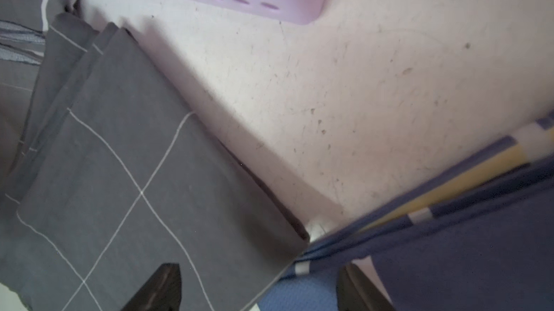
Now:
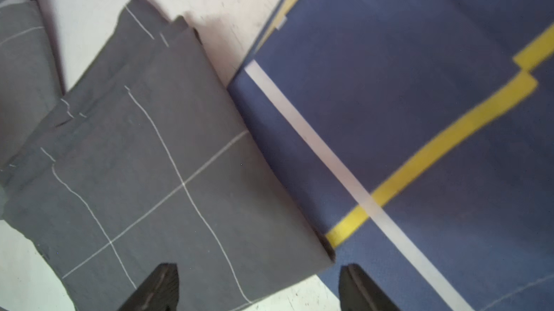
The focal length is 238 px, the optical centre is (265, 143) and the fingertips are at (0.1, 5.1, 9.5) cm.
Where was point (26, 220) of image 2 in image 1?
[6, 271]
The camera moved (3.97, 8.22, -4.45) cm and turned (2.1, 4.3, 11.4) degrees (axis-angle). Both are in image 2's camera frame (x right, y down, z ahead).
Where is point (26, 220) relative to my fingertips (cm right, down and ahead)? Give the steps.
Same point in image 1: (6, 271)
Lens distortion: small
With the camera's turn undone = (6, 271) rotated by (-2.1, -4.3, -11.4) degrees = (-8, 351)
Disparity in y = 351 − 220 = 131 px
Pixels from centre = 351 − 143 = 208 px
Depth = (focal length × move down − pixels from centre × move ahead) / disparity = (238 × 8.22 − 208 × (-4.45)) / 131 = (1956.36 − (-925.6)) / 131 = 2881.96 / 131 = 22.0 cm
Right of the camera ≈ -22.2 cm
Down from the camera ≈ 6.8 cm
Offset = (right, down, depth) − fingertips = (-22.2, 6.8, 22.0) − (0.1, 5.1, 9.5) = (-22.3, 1.7, 12.5) cm
Between the fingers? no
